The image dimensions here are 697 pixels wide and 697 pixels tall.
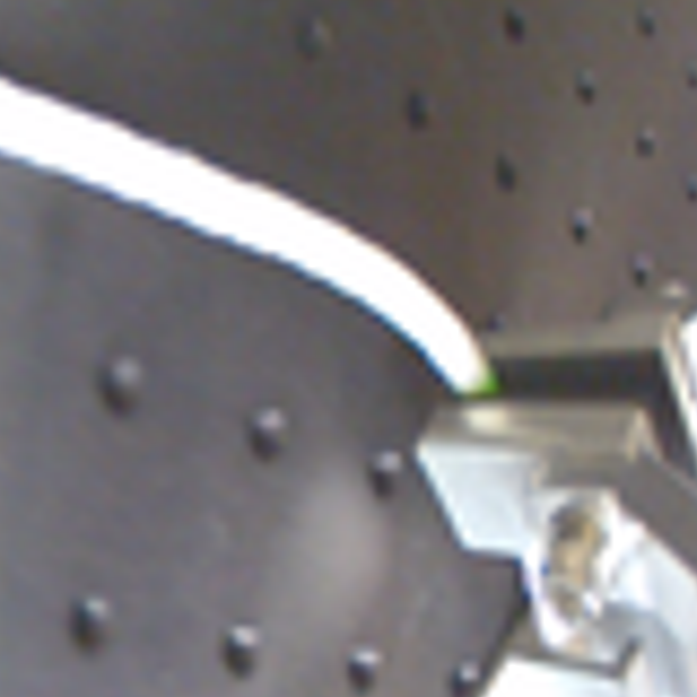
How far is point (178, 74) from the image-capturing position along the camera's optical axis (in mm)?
129

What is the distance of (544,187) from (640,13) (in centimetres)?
6.0

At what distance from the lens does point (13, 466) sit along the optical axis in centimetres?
10.9

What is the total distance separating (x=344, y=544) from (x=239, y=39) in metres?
0.06

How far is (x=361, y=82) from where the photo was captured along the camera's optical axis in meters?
0.15

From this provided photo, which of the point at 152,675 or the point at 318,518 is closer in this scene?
the point at 152,675

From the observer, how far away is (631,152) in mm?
207

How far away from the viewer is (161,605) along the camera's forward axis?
12.2 centimetres

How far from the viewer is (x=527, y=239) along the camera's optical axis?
178 millimetres

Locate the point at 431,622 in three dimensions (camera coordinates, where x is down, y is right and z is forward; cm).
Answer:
(3.6, 1.5, 15.5)

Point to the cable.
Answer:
(117,161)

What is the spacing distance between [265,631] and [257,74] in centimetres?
6.3

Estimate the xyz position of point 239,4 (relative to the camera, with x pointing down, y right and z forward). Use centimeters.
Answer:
(-4.0, -1.6, 13.6)

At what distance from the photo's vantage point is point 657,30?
22.0 centimetres

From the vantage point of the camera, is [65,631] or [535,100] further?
[535,100]

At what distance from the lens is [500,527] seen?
0.14 meters

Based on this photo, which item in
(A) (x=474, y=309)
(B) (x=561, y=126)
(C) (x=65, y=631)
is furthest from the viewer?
(B) (x=561, y=126)

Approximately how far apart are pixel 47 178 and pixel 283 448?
0.05 meters
